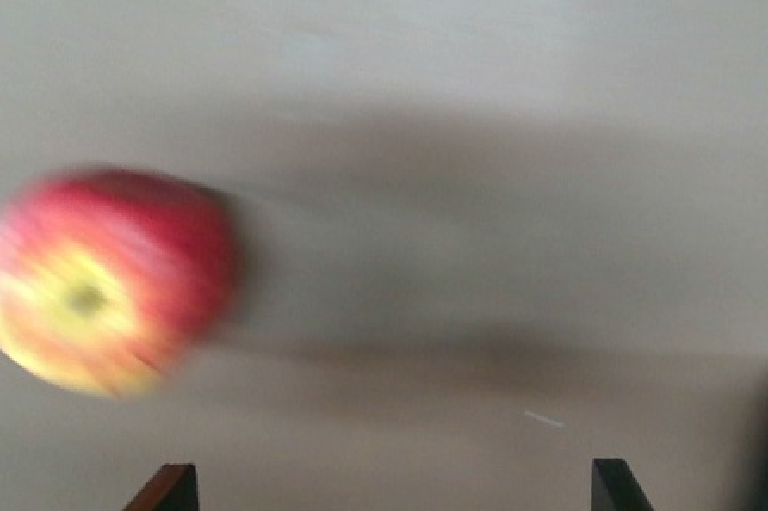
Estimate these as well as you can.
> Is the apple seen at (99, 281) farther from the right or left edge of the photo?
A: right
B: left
A: right
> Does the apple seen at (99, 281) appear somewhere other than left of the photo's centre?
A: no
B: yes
A: no
